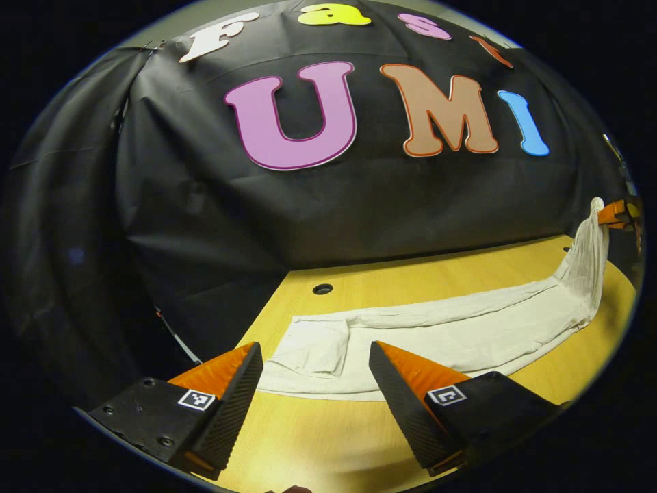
Looking at this photo, what's the depth of point <241, 172> (m)?
Answer: 0.468 m.
Depth estimate for point <291, 211>, please. Give it in m.
Answer: 0.519 m.
Calculate the distance from point <499, 231> to point <291, 211>. Give it in m.
Answer: 0.614 m.
How far off is point <241, 172> from point <166, 185> (m)?
Answer: 0.220 m.
depth of point <162, 161>
Give it in m.
Answer: 0.412 m.
